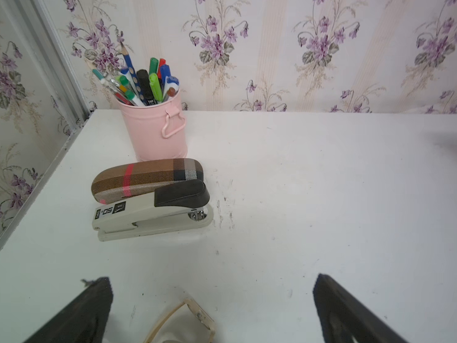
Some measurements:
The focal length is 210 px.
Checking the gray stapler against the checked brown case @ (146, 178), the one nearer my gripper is the gray stapler.
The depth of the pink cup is twenty-nine centimetres.
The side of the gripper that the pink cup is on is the left.
